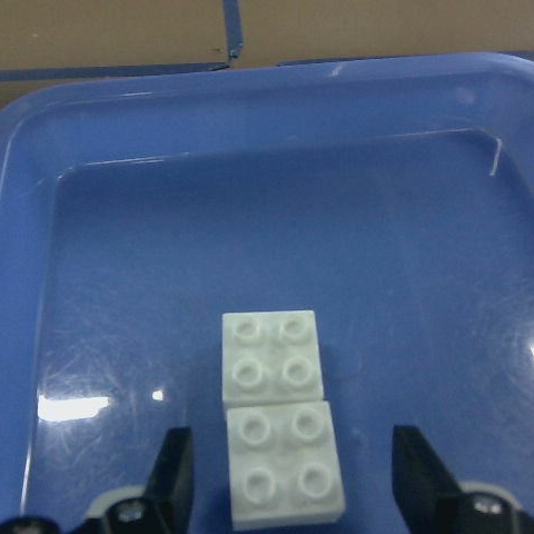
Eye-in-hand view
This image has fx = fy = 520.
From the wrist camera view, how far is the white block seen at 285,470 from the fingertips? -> Around 0.8 cm
